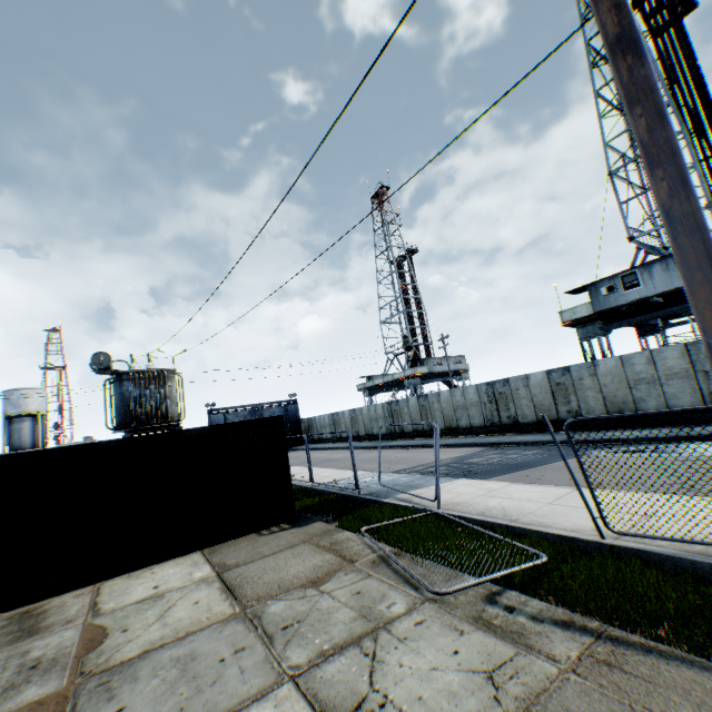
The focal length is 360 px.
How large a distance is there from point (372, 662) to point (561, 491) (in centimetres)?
696

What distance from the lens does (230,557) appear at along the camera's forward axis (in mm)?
7910

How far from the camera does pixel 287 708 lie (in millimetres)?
3414

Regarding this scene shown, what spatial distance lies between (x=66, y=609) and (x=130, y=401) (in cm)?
1189

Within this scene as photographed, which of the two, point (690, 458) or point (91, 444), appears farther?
point (690, 458)

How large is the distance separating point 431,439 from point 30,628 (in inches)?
915

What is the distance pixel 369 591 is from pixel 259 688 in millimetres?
2060

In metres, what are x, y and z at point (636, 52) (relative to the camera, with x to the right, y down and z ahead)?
(2.05, -2.21, 2.60)

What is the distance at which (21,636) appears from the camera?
5785mm

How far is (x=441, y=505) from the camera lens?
30.3ft

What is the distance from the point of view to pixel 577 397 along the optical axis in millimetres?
18734

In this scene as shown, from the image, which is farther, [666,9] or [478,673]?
[666,9]

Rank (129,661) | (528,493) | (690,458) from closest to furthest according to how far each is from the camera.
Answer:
(129,661), (528,493), (690,458)

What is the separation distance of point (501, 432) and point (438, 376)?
25046 mm

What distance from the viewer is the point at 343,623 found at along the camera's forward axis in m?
4.66

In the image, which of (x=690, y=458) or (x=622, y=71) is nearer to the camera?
(x=622, y=71)

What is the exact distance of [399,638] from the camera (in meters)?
4.18

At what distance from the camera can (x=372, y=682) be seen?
3561mm

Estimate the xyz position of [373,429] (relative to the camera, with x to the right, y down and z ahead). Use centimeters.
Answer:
(167, 718, 3456)

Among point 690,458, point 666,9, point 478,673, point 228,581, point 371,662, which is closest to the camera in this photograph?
point 478,673

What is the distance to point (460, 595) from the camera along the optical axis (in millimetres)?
4867

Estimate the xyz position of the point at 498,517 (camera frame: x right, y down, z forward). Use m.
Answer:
(3.07, 3.48, 7.64)

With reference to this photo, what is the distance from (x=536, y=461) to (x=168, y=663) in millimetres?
13215
